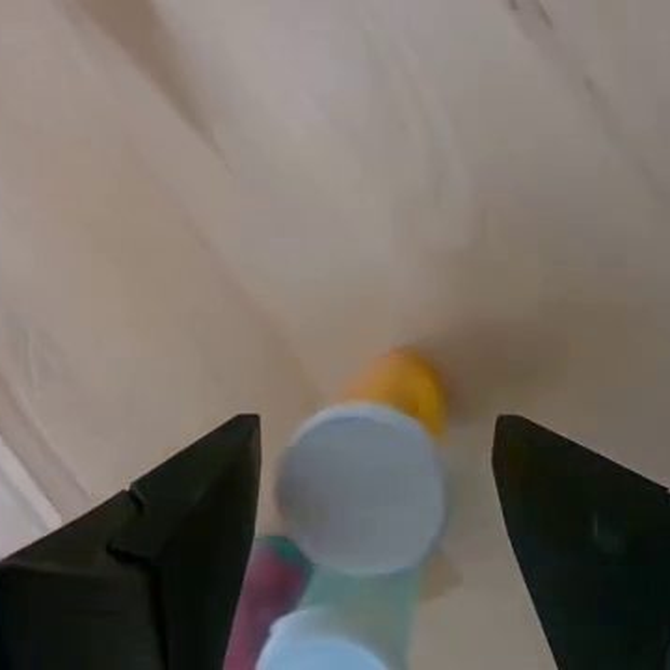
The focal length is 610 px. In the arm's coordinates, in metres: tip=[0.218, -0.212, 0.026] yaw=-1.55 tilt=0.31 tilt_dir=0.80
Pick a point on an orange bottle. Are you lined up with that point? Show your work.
Orange bottle: at (399, 388)
Where the gripper would land: (389, 444)
Gap right in the picture ≈ -0.001 m
Gap up in the picture ≈ 0.006 m
Picture right, in the arm's axes = (cos(yaw), sin(yaw)) = (cos(-1.55), sin(-1.55)) = (0.021, -1.000)
Picture up, in the arm's axes = (-sin(yaw), cos(yaw)) = (1.000, 0.021)
Move = gap right × picture right + gap up × picture up = -0.001 × (0.021, -1.000) + 0.006 × (1.000, 0.021) = (0.006, 0.001) m
Target = tip + move = (0.218, -0.212) + (0.006, 0.001) = (0.224, -0.211) m
Length of the move = √(0.006² + 0.001²) = 0.006 m
Lined up (within 0.02 m)? 0.006 < 0.02, so yes
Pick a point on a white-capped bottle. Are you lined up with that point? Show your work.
White-capped bottle: at (363, 488)
Where the gripper would land: (389, 444)
Gap right in the picture ≈ -0.002 m
Gap up in the picture ≈ -0.002 m
Picture right, in the arm's axes = (cos(yaw), sin(yaw)) = (cos(-1.55), sin(-1.55)) = (0.021, -1.000)
Picture up, in the arm's axes = (-sin(yaw), cos(yaw)) = (1.000, 0.021)
Move = gap right × picture right + gap up × picture up = -0.002 × (0.021, -1.000) + (-0.002) × (1.000, 0.021) = (-0.002, 0.002) m
Target = tip + move = (0.218, -0.212) + (-0.002, 0.002) = (0.216, -0.210) m
Length of the move = √((-0.002)² + 0.002²) = 0.003 m
Lined up (within 0.02 m)? 0.003 < 0.02, so yes
